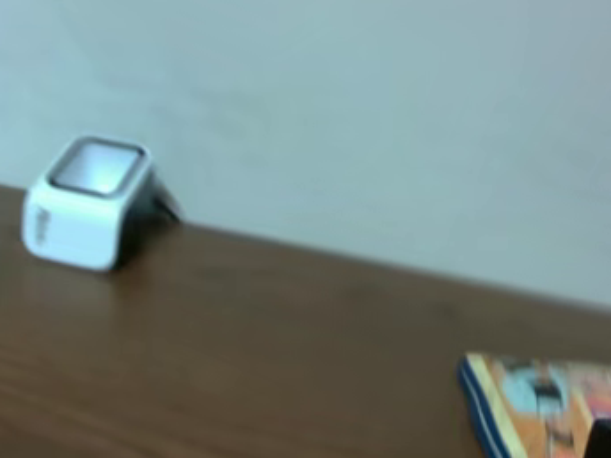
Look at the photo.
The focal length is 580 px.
**Question:** I need the actual distance from the white barcode scanner at (98, 196) to the yellow snack packet at (537, 400), not the on-screen one. Round it.
**Answer:** 0.38 m

**Question:** I'd like to know the width of the white barcode scanner. Round it.
**Answer:** 0.14 m

**Question:** Figure out whether the yellow snack packet or the white barcode scanner is nearer the camera.
**Answer:** the yellow snack packet

